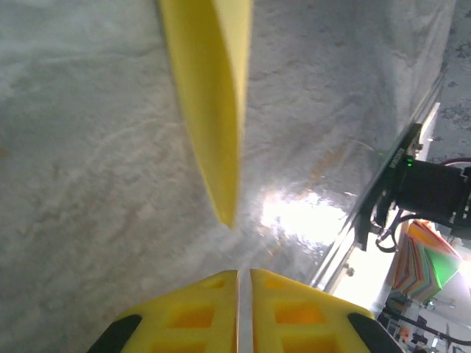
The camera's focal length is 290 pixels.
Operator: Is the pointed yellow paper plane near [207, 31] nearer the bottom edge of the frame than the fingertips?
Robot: no
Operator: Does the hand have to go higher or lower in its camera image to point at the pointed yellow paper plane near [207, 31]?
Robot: up
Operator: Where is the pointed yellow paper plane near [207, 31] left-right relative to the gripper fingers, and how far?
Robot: left by 0.9 cm
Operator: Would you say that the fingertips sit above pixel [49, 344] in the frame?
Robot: yes
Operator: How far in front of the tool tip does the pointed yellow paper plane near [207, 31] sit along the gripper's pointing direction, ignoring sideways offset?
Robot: 0.8 cm
